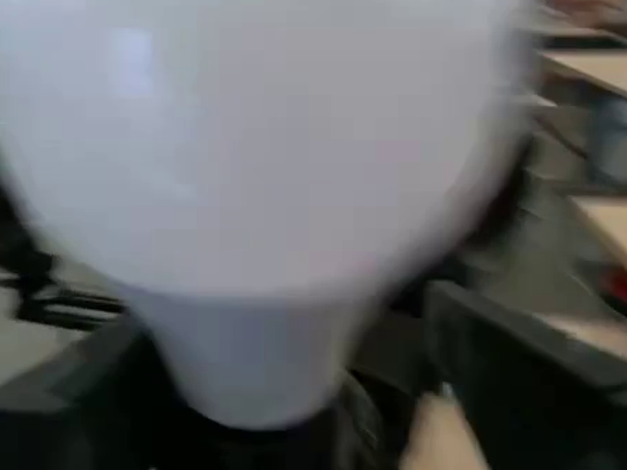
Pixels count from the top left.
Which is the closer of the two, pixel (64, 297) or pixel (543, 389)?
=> pixel (543, 389)
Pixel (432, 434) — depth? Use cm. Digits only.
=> 56.5
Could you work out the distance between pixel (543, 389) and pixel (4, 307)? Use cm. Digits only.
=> 240.1
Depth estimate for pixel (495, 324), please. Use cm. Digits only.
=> 8.3
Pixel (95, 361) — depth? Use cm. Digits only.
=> 6.5
